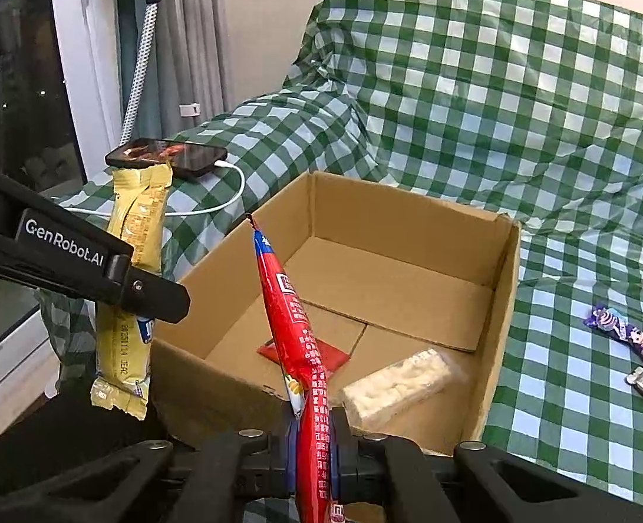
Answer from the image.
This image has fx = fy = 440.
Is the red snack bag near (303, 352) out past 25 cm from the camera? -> nope
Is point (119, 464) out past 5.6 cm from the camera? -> yep
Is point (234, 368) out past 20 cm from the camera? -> yep
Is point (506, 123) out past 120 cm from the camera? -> nope
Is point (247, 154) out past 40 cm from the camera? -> yep
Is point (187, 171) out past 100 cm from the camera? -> nope
